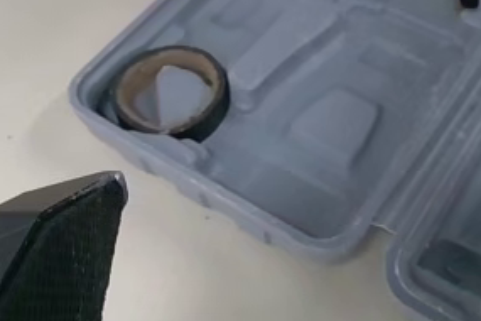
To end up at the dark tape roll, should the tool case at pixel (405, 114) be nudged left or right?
left
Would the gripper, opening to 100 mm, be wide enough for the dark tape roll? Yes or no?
yes
